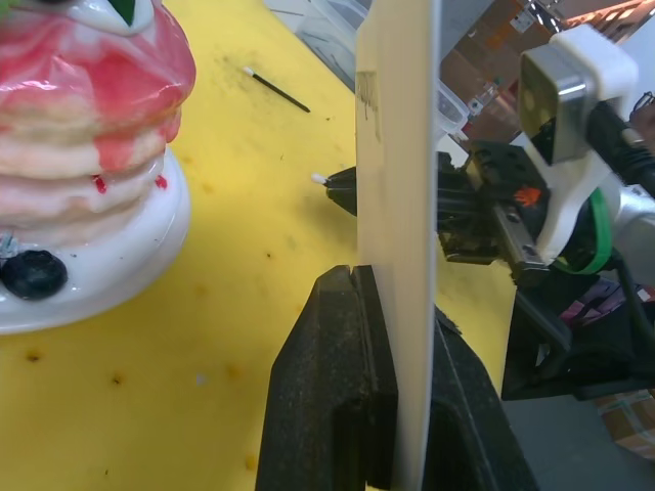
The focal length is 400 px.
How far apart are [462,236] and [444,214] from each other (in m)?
0.017

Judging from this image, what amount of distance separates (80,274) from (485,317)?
0.232 m

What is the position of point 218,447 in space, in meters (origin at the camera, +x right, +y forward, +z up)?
(-0.032, 0.118, -0.059)

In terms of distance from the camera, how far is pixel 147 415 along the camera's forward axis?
0.370 ft

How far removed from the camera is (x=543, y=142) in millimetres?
172

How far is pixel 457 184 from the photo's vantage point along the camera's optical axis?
8.13 inches

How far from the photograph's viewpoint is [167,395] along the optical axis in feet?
0.391

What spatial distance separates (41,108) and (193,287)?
0.260ft

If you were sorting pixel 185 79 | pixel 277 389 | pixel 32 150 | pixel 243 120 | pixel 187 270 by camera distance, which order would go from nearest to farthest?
pixel 277 389, pixel 32 150, pixel 185 79, pixel 187 270, pixel 243 120

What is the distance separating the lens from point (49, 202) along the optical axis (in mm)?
102

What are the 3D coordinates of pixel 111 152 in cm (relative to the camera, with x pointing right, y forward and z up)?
(-5.6, 10.3, 2.4)

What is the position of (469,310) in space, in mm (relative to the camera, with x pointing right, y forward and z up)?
(89, 252, -41)

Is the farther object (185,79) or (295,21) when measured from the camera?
(295,21)

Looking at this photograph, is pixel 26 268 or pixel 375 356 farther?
pixel 26 268

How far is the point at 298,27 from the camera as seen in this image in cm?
40.3

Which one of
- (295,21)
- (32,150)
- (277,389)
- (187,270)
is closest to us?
(277,389)

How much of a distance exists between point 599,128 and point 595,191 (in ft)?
0.193

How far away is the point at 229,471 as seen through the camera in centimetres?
11.6

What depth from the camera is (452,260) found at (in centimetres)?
22.0

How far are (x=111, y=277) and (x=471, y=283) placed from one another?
0.231 metres

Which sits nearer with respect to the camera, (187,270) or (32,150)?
(32,150)

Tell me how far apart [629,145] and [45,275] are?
184mm

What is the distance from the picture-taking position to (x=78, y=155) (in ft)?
0.316
